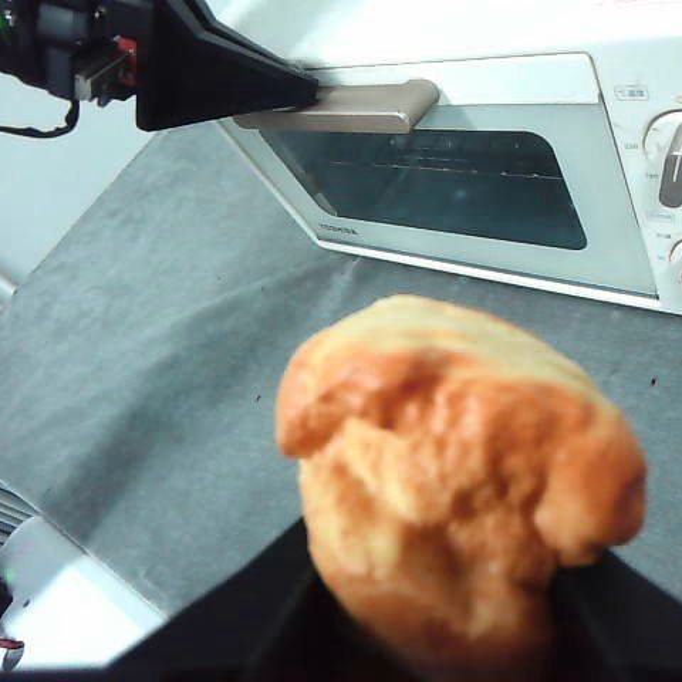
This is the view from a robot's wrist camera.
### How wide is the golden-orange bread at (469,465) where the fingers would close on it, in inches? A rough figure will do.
2 in

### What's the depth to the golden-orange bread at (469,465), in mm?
76 mm

